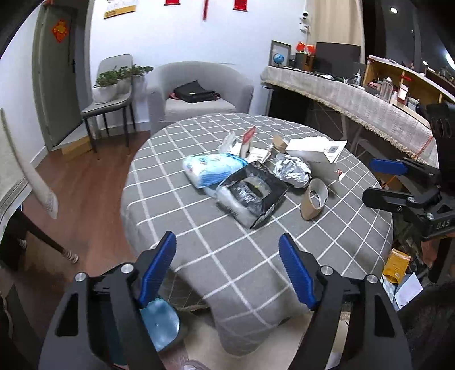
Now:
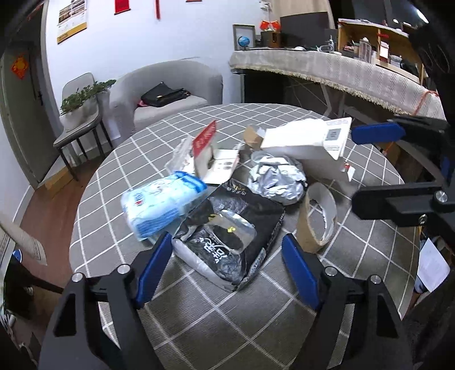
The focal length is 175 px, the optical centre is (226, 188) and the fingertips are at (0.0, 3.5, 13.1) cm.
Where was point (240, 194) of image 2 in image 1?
[262, 171]
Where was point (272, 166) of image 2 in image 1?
[292, 160]
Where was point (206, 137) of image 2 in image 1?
[249, 135]
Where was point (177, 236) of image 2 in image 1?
[223, 184]
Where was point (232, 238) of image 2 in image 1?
[257, 191]
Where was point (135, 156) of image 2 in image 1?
[185, 136]
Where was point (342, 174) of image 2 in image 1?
[335, 174]
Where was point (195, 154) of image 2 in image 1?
[243, 143]
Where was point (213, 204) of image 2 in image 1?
[246, 171]
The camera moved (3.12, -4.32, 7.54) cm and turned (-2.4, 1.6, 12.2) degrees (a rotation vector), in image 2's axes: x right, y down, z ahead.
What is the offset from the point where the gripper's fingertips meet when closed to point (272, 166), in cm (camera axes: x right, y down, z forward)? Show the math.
Match in image 1: (292, 160)
Lens distortion: too large to triangulate
Depth ≈ 13.7 cm
Right of the camera = (x - centre x) * depth / focal length = (272 - 226) * 13.7 / 175 = 3.6 cm
Down from the camera = (y - centre y) * depth / focal length = (166 - 188) * 13.7 / 175 = -1.7 cm
From the fingertips = (right, down, depth) - fingertips = (3.6, -1.7, 13.7) - (0.0, 3.5, 13.1) = (3.6, -5.2, 0.6) cm
Between the fingers? no
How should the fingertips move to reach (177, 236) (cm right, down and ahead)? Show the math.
Match in image 1: (223, 184)
Lens distortion: small
Corrected for the turn = (223, 184) rotated by (2.4, -1.6, -12.2) degrees = (217, 178)
Parallax in y = 178 - 236 = -58 px
Pixels from centre = 178 - 188 = -10 px
Depth = (focal length * move down - pixels from centre * move ahead) / parallax = (175 * (-4.32) - (-10) * 7.54) / (-58) = (-756 - (-75.4)) / (-58) = -680.6 / (-58) = 11.7 cm
Right of the camera ≈ -3.5 cm
Down from the camera ≈ 3.4 cm
From the fingertips = (right, down, depth) - fingertips = (-3.5, 3.4, 11.7) - (0.0, 3.5, 13.1) = (-3.5, -0.1, -1.4) cm
Between the fingers? maybe
